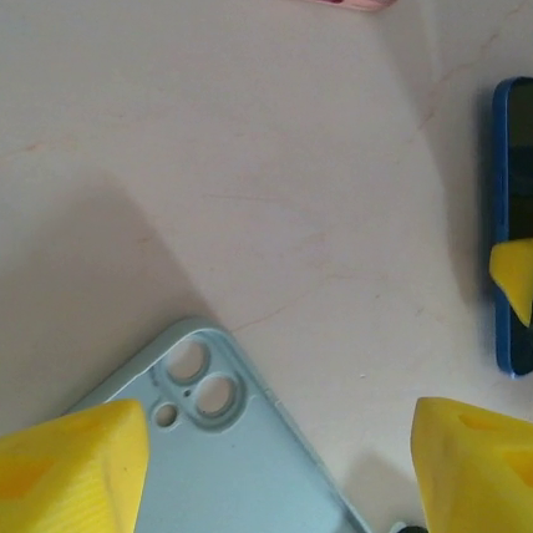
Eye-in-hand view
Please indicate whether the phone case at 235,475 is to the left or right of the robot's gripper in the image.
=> Left
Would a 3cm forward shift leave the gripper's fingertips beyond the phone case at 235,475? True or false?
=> False
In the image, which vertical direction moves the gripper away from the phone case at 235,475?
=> Up
